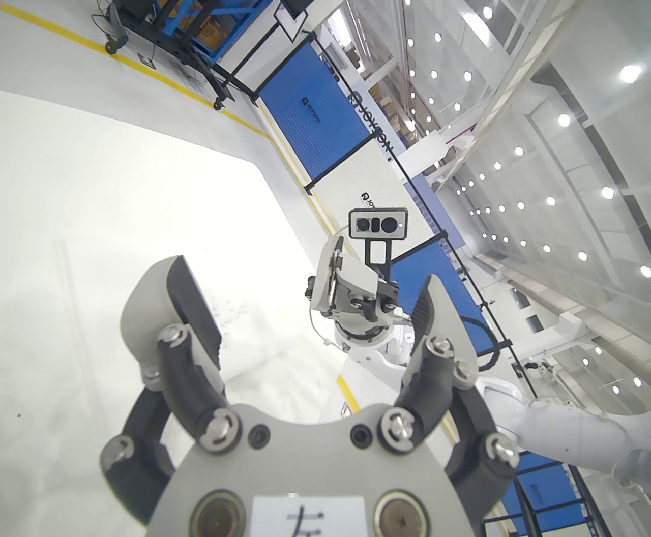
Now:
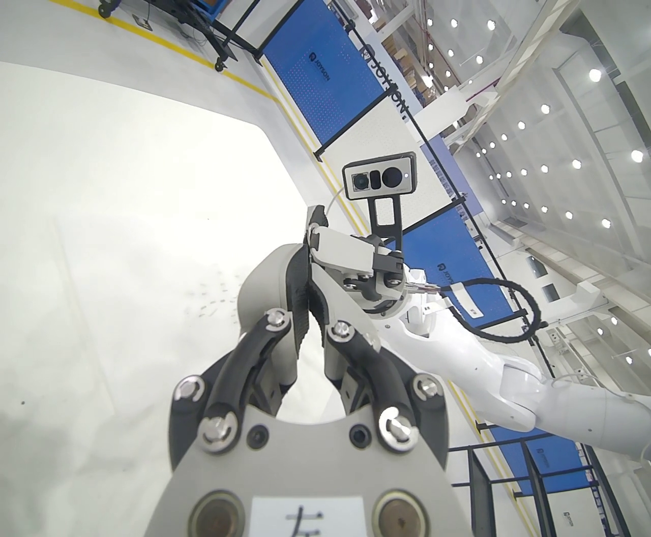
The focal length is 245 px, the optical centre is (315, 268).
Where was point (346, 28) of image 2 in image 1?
[336, 77]
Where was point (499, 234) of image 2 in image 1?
[481, 266]
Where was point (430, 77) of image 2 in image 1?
[412, 122]
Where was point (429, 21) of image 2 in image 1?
[411, 72]
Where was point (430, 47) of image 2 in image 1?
[412, 95]
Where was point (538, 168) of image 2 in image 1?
[515, 204]
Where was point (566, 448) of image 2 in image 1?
[560, 482]
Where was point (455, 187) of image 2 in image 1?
[437, 222]
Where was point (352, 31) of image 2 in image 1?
[341, 80]
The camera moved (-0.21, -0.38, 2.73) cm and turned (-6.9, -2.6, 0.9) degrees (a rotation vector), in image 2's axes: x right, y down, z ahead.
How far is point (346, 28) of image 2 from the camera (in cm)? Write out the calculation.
In image 1: (336, 77)
Lens distortion: too large to triangulate
Depth by eye ≈ 243.2 cm
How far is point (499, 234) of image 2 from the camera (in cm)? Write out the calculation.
In image 1: (481, 266)
Lens distortion: small
Corrected for the turn = (481, 266) rotated by (6.9, 2.6, -0.9) degrees = (499, 233)
Shift in y = 233 - 234 = -1 px, too small to triangulate
Depth by eye ≈ 556.4 cm
